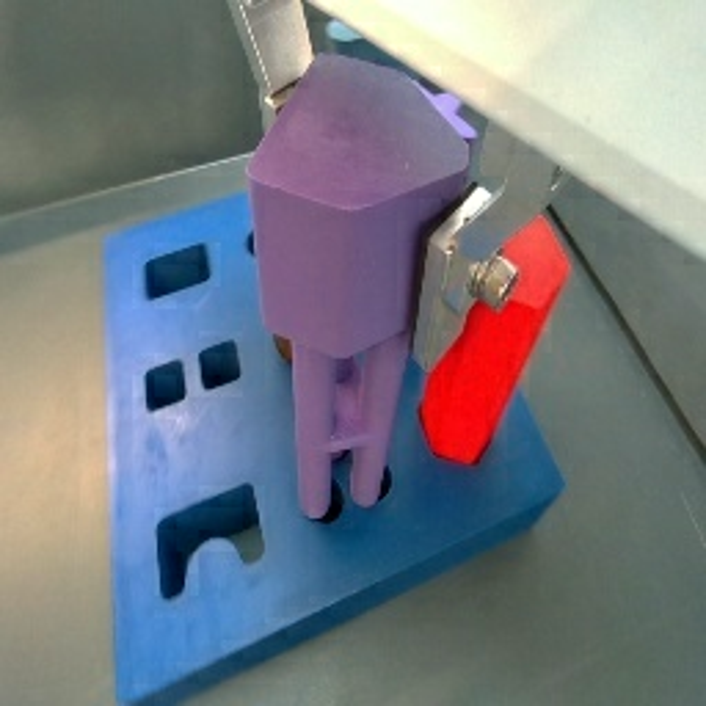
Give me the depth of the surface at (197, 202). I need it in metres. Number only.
0.394

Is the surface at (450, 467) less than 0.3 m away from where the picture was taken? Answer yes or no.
Yes

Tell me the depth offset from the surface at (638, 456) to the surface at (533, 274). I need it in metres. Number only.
-0.131

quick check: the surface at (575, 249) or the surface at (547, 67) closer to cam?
surface at (547, 67)

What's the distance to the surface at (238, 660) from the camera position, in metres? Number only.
0.207

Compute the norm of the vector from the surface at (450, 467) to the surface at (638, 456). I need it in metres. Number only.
0.151

